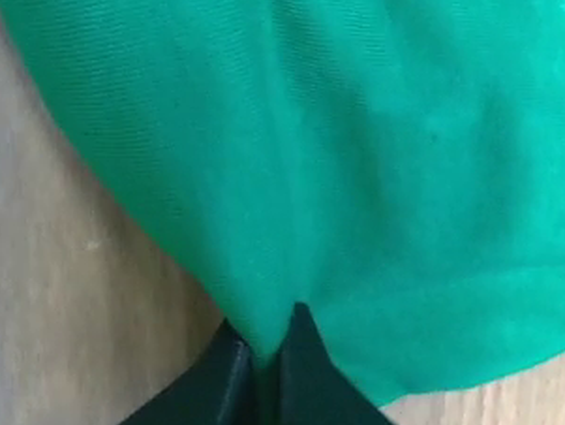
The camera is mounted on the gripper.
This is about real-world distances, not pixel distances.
distance between the spot at 562,294 and the spot at 473,284: 23 mm.
measured depth of the spot at 351,237: 149 mm.
the spot at 177,316 depth: 149 mm.
depth to the spot at 562,294: 166 mm.
distance from the spot at 177,316 to the spot at 376,249: 43 mm.
deeper of the spot at 376,249 and the spot at 201,388: The spot at 376,249.
depth to the spot at 96,162: 134 mm.
the spot at 201,388–the spot at 96,162 distance: 52 mm.
